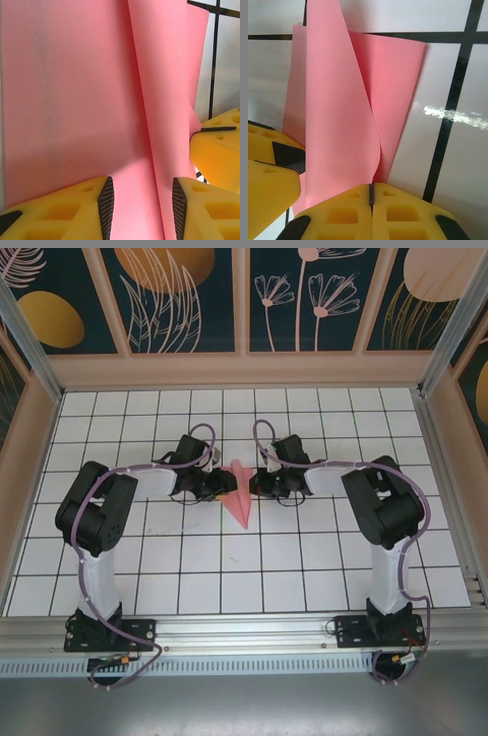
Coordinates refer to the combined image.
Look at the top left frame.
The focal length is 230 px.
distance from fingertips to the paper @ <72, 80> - 5 cm.
